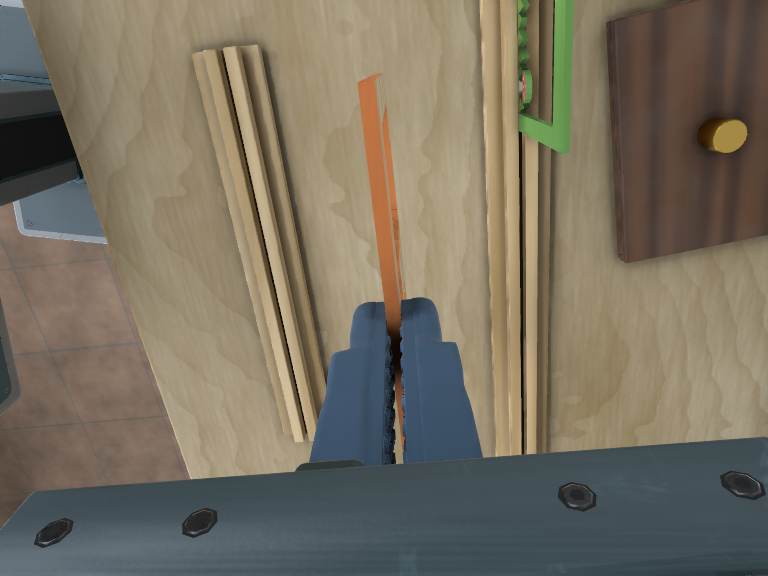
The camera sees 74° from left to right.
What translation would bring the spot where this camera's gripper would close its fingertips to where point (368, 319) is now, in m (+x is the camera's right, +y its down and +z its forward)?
(-0.009, -0.004, -0.016)

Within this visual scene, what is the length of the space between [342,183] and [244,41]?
0.408 feet

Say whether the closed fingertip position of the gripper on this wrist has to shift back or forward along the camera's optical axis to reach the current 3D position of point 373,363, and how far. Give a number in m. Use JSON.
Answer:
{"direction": "back", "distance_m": 0.037}

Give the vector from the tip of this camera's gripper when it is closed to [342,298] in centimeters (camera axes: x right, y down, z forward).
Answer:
(-4.1, -0.3, 29.2)

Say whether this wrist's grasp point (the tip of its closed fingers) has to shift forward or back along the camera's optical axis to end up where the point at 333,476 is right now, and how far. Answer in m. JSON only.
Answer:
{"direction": "back", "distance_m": 0.089}

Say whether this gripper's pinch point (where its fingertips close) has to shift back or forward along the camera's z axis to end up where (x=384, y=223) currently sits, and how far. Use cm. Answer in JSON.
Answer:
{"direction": "back", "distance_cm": 3.0}

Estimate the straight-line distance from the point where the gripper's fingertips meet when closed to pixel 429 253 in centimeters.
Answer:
27.9

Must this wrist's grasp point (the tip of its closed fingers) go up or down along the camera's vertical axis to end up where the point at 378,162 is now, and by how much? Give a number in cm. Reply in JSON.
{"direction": "up", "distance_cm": 4.4}

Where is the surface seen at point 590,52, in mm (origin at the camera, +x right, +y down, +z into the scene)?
(151, -172, 372)

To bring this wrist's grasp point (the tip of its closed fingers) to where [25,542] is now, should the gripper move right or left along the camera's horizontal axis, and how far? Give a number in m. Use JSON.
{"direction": "left", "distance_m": 0.053}

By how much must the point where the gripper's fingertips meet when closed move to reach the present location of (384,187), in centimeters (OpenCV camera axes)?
(-0.4, -3.8, -3.3)

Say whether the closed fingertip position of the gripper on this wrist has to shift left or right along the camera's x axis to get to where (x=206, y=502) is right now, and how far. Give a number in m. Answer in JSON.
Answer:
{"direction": "left", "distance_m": 0.029}

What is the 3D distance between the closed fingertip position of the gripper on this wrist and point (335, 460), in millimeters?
76

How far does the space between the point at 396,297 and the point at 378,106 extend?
2.00 inches

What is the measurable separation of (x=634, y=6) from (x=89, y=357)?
1.51 meters

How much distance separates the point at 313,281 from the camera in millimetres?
449

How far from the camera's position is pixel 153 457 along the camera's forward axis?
156.8 cm

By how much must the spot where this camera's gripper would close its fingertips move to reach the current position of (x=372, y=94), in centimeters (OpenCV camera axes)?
(-0.7, -5.9, -4.2)

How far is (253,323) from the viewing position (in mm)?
467

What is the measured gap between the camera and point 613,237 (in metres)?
0.43
